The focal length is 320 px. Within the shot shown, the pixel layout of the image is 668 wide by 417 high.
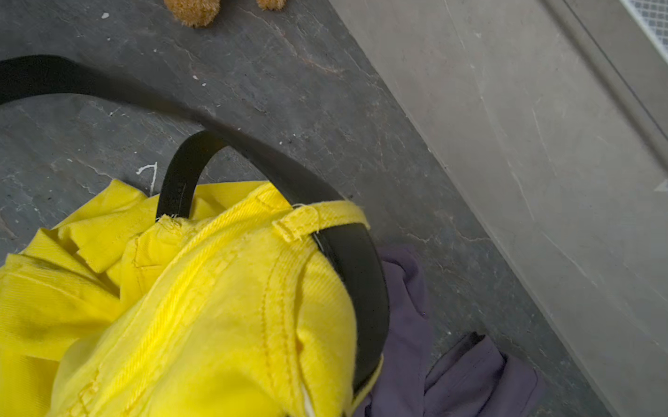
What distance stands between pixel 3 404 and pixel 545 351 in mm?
636

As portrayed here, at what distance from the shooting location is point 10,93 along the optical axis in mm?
336

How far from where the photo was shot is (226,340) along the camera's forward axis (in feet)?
0.256

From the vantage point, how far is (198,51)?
0.432 metres

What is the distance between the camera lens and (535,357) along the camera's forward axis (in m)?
0.474

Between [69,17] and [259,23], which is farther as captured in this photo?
[259,23]

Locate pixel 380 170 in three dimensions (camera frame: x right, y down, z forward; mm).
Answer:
(68, -51, 477)

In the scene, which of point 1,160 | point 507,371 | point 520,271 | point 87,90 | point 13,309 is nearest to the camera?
point 13,309

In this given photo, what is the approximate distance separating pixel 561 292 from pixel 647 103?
0.265 meters

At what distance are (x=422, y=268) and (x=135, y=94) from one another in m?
0.415

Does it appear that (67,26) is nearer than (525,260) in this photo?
Yes

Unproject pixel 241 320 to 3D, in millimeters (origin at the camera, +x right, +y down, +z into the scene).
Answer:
(-24, 28, 81)

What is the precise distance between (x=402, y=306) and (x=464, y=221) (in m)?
0.195

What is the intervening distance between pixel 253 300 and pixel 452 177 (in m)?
0.507

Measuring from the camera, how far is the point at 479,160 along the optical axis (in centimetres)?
49.2

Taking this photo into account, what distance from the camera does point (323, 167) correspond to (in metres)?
0.445

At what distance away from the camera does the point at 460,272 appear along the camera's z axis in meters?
0.472

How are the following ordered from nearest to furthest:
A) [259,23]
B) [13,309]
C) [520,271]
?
[13,309] < [259,23] < [520,271]

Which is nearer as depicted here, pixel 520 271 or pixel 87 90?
pixel 87 90

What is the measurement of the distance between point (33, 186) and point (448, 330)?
51.9 centimetres

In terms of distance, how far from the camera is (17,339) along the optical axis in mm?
240

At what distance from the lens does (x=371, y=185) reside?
464mm

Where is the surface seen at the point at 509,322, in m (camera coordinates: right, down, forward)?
(0.261, 0.160, 0.477)
